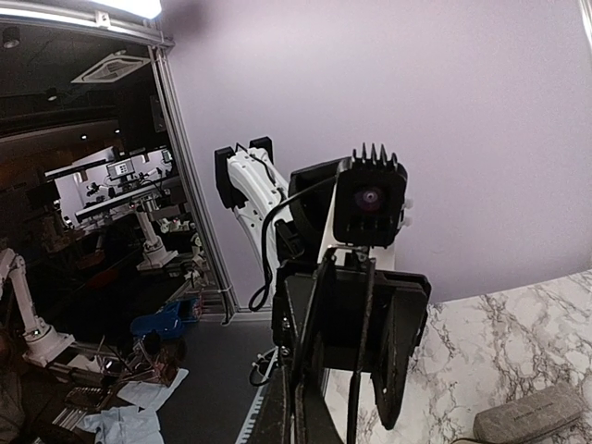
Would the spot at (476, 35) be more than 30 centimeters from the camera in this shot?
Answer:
Yep.
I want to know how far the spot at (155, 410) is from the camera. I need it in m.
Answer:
0.515 meters.
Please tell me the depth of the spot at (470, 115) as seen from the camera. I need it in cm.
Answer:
56.7 centimeters.
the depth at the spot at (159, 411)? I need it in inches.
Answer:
20.2 inches.
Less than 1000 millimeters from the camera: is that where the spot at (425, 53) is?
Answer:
Yep.
